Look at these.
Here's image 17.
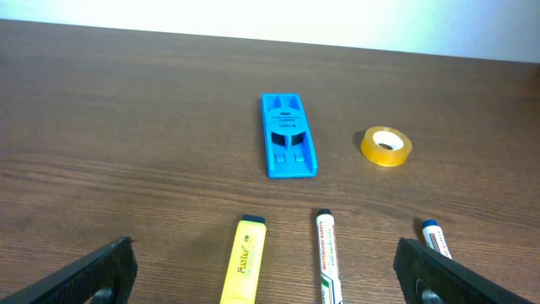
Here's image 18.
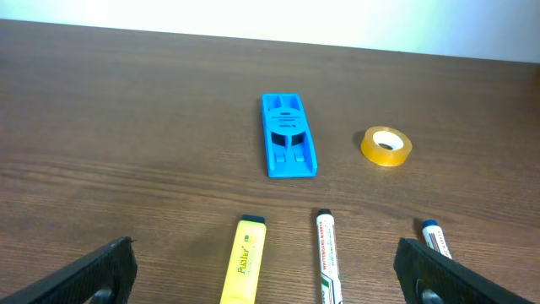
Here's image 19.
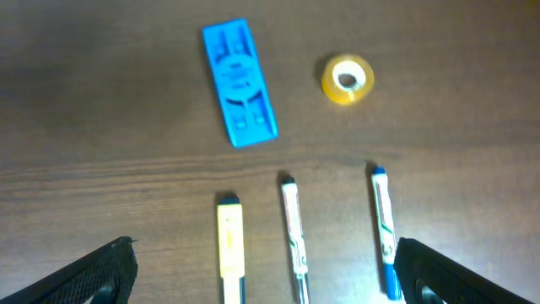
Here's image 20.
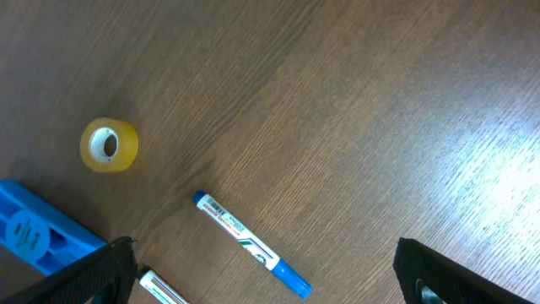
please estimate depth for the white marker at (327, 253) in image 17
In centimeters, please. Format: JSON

{"result_cm": 23.1}

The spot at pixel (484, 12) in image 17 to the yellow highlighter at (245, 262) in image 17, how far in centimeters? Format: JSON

{"result_cm": 64.2}

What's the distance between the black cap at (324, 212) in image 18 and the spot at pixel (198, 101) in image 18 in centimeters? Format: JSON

{"result_cm": 25.1}

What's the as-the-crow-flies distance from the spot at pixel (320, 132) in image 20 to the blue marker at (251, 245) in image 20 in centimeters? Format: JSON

{"result_cm": 12.3}

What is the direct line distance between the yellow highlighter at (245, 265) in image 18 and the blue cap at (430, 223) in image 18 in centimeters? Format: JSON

{"result_cm": 17.7}

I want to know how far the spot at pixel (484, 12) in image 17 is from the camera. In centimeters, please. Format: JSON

{"result_cm": 52.6}

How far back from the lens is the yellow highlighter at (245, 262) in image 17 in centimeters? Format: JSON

{"result_cm": 22.2}

